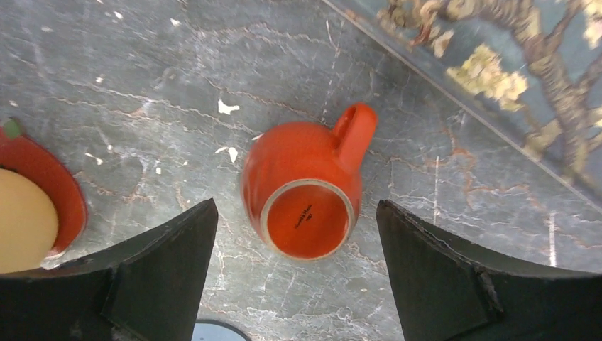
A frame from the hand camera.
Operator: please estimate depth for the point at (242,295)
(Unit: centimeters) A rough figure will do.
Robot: 20 cm.
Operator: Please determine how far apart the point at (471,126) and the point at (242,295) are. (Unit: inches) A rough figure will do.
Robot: 7 in.
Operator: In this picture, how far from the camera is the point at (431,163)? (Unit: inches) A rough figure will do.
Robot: 7 in.
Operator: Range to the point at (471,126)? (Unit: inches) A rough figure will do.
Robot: 7 in.
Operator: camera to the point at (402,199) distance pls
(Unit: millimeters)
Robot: 184 mm.
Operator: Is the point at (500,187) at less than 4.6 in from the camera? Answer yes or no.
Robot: No.
